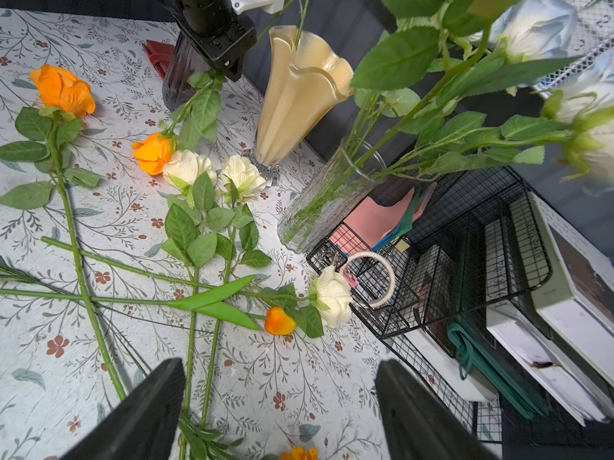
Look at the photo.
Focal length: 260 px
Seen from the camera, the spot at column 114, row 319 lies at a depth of 0.272 m.
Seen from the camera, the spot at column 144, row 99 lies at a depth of 0.452 m.
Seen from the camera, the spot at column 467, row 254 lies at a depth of 0.545 m.
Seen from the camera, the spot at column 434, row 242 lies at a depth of 0.658 m.
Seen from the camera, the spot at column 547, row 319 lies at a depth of 0.337 m.
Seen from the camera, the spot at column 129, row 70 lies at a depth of 0.468 m.
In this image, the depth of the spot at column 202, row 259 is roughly 0.343 m.
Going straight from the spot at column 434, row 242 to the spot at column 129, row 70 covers 0.751 m.
